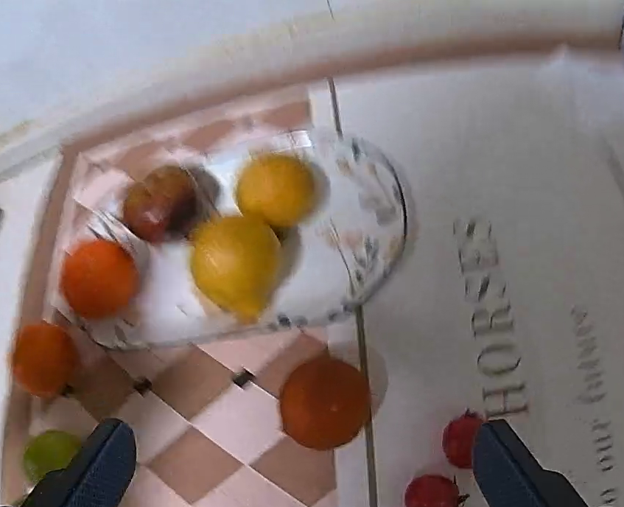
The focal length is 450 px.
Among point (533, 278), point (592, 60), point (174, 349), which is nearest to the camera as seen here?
point (533, 278)

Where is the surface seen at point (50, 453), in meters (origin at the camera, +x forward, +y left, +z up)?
(0.263, 0.188, -0.139)

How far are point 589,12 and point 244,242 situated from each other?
41.7 cm

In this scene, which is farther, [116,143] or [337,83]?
[116,143]

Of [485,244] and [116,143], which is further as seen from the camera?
[116,143]

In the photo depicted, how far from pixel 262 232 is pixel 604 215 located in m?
0.253

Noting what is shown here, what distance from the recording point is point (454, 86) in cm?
38.2

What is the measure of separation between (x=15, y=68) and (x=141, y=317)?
0.322 meters

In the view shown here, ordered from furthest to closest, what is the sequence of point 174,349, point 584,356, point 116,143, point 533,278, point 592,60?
point 116,143
point 592,60
point 174,349
point 533,278
point 584,356

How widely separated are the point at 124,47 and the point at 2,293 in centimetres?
29.0

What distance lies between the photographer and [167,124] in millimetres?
451

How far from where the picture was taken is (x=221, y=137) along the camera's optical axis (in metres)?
0.419

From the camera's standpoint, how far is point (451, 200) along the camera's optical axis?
1.081 feet

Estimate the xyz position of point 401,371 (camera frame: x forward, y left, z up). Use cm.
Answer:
(28.1, -5.7, -7.4)

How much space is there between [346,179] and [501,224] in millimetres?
120

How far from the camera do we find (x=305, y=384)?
0.241 m

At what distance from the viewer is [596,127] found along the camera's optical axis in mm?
322

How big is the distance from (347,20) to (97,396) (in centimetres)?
40.2

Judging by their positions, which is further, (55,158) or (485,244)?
(55,158)

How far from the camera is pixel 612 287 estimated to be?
268 millimetres

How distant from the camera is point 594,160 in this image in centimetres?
31.6

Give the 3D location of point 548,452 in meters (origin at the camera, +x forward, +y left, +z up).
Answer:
(0.233, -0.147, -0.118)

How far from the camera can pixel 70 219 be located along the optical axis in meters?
0.427
